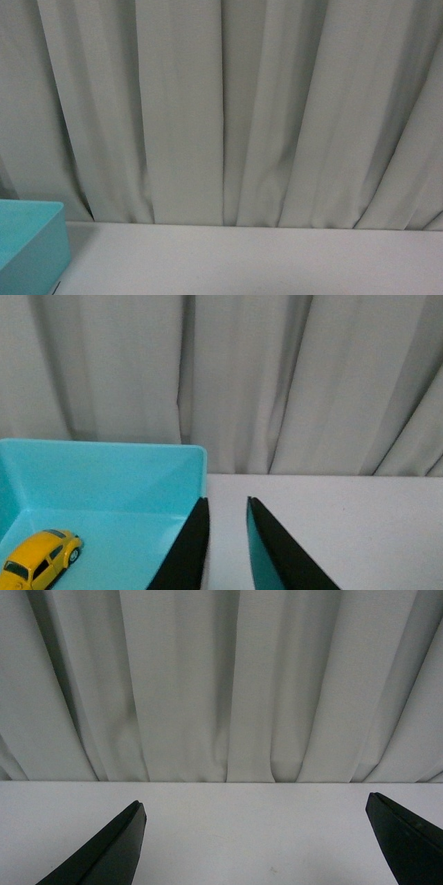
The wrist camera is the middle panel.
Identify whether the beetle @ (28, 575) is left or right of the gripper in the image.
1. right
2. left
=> 2
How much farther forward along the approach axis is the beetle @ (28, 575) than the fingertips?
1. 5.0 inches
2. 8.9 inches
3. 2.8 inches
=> 1
